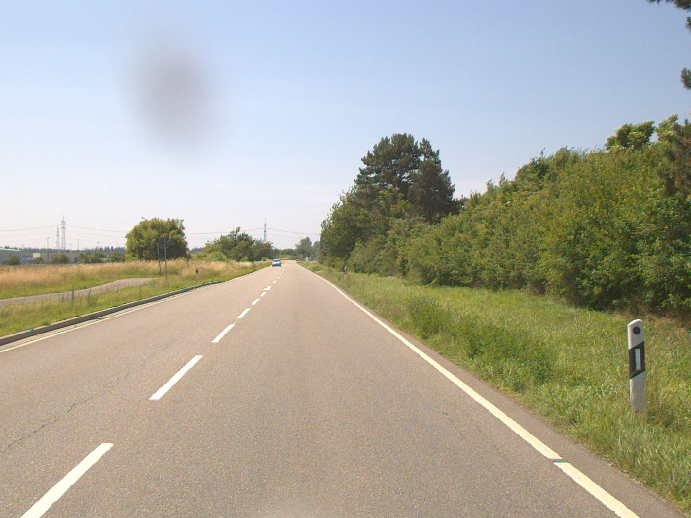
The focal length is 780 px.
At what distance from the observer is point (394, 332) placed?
16.5m

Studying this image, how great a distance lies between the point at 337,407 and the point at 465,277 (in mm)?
24641

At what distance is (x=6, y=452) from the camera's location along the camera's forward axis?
6314 mm

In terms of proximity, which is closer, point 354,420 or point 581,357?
point 354,420

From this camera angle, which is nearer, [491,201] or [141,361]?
[141,361]

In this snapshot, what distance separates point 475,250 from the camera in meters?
30.5

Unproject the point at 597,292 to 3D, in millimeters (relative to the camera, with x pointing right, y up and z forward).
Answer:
(5977, -760, 18891)

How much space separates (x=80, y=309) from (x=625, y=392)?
19.3 meters

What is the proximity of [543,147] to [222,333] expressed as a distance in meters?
20.9

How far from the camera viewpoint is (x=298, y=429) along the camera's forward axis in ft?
23.4

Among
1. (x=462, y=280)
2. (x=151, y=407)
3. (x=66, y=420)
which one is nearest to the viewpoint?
(x=66, y=420)

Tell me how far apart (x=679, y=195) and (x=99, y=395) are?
34.9 feet

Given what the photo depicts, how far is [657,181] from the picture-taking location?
15.0m

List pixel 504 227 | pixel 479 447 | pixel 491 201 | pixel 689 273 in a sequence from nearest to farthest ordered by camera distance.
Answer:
pixel 479 447, pixel 689 273, pixel 504 227, pixel 491 201

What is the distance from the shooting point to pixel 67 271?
2205 inches

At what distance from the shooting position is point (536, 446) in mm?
6494

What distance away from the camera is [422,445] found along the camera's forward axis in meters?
6.52

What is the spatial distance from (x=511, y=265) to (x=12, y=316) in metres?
15.7

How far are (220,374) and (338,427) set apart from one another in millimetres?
3616

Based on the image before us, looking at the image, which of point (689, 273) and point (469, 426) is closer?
point (469, 426)

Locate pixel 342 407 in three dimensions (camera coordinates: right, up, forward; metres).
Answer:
(-0.03, -1.46, 8.14)

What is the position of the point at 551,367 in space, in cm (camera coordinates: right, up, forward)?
(232, -117, 898)

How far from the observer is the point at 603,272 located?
60.6 feet
